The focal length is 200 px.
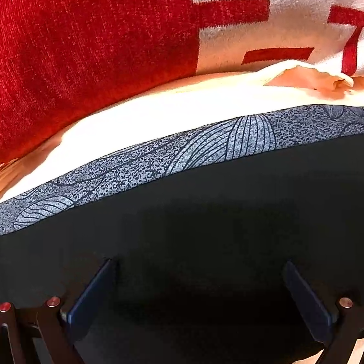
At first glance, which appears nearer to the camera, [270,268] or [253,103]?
[270,268]

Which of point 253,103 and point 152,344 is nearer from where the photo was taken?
point 152,344

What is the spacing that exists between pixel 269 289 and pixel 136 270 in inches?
3.51

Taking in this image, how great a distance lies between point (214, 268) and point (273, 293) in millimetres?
44

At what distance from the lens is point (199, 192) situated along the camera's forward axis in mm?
133

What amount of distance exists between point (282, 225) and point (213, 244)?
48mm

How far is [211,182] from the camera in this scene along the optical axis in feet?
0.441

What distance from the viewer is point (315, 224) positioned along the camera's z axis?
11.2cm

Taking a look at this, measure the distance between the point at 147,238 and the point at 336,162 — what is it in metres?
0.159

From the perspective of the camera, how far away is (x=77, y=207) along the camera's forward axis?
144mm

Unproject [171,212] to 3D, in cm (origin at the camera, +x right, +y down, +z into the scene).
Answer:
(-0.7, 2.0, 13.1)

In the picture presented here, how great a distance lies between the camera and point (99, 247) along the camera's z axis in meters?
0.131

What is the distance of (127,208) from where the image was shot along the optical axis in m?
0.137

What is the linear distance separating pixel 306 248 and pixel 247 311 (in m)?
0.058

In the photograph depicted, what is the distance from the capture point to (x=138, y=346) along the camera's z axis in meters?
0.098

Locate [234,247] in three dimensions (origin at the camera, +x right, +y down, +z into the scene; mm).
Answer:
(33, 41, 117)

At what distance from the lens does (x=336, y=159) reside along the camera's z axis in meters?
0.126

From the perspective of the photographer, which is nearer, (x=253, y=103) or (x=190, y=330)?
(x=190, y=330)

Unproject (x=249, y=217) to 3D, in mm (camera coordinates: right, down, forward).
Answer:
(44, 23, 122)

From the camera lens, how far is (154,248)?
125mm

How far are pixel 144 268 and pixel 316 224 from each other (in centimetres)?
12.3
